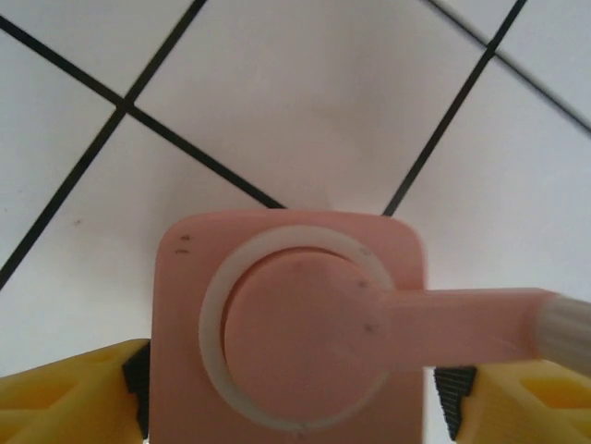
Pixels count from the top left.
please estimate depth for the pink box located at column 288, row 314
(Unit: cm) Round it. Answer in JSON.
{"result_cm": 6}
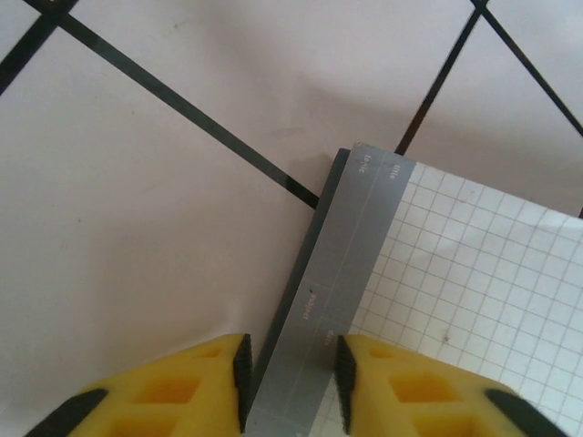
please estimate depth for the grey spine strip located at column 360, row 246
(Unit: cm) Round it. Answer in JSON.
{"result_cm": 10}
